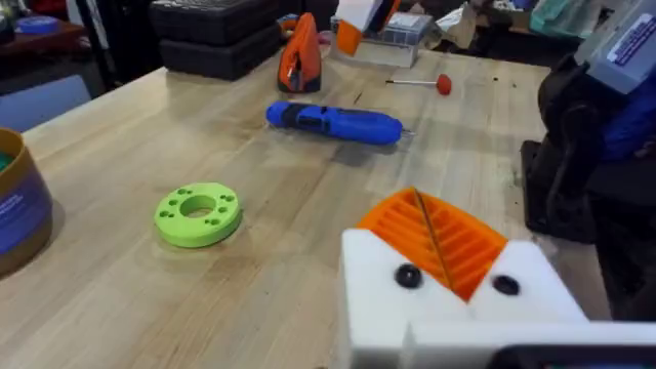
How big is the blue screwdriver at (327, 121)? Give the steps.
Real size: about 22.4 cm
Edges: (266, 112), (409, 133)
Apparent size = sqrt((409 - 266)^2 + (133 - 112)^2) = 145 px
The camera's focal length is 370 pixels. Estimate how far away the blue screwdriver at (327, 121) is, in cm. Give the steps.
Depth = focal length * real size / apparent size = 370 * 22.4 / 145 = 57.2 cm
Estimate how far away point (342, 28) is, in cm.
38.3
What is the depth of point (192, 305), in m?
0.328
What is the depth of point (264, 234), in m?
0.401
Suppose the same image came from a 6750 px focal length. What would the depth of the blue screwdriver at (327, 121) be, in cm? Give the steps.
Depth = focal length * real size / apparent size = 6750 * 22.4 / 145 = 1042.8 cm
